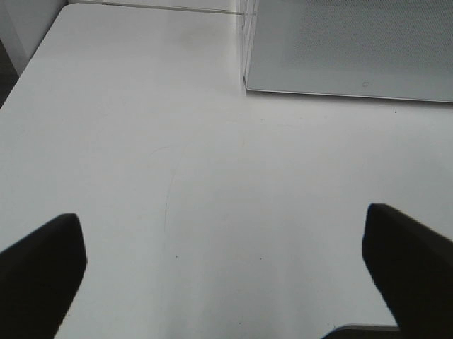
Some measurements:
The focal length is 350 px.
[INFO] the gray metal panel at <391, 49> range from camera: 47.9 centimetres
